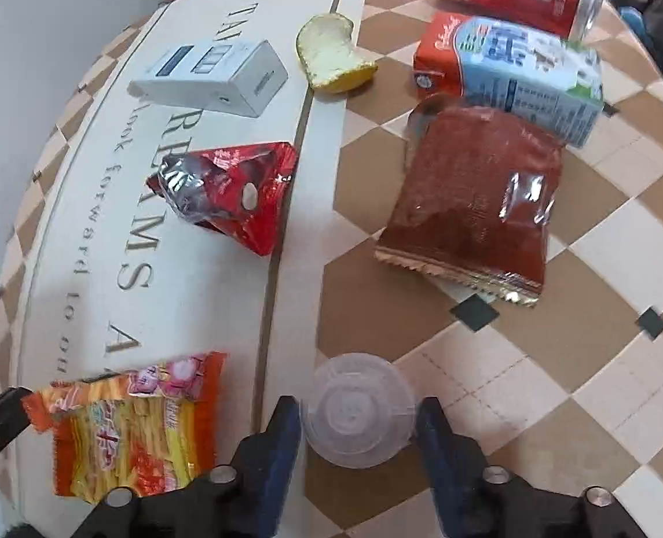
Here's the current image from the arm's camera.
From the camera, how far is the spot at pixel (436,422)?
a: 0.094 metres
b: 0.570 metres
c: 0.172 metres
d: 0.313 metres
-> a
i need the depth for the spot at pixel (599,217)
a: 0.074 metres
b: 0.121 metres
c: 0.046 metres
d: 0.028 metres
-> b
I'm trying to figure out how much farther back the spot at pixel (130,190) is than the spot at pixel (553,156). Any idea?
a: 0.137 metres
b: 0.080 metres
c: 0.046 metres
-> b
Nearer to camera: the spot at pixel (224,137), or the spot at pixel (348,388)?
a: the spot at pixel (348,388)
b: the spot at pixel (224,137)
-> a
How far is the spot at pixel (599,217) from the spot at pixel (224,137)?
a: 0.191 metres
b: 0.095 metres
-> a
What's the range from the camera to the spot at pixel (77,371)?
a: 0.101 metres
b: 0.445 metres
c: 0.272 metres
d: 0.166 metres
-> d
